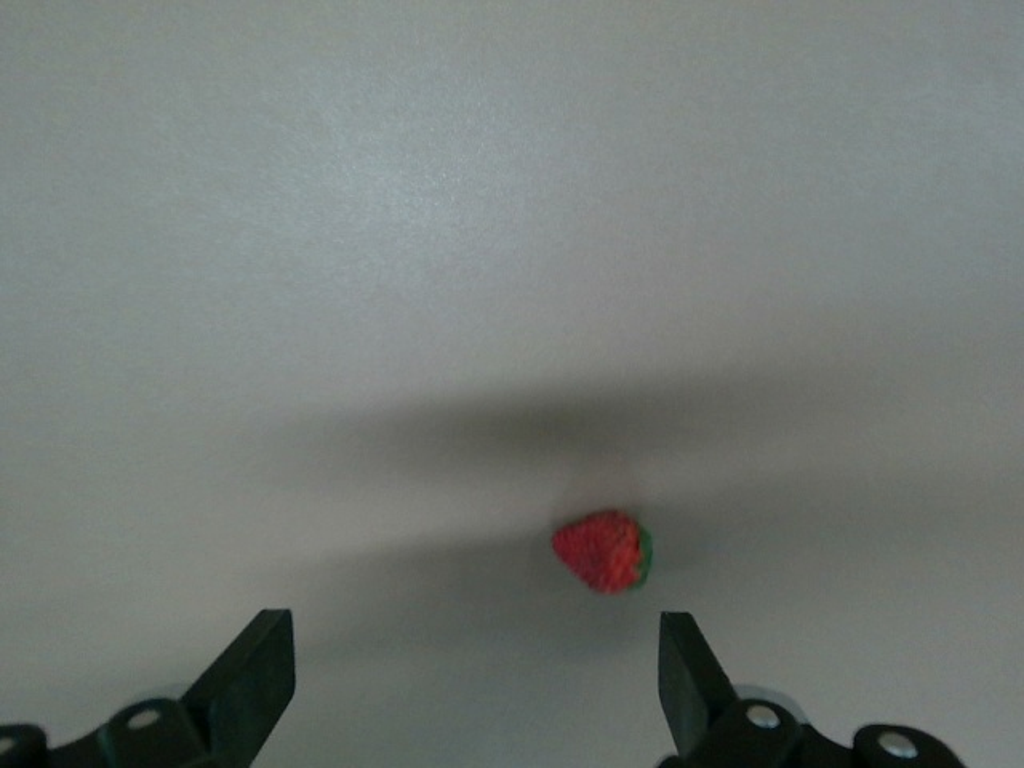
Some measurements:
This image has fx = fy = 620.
Q: What gripper opening do I need for the strawberry at (605, 548) in centimeters? Roughly is fine.
A: Approx. 3 centimeters
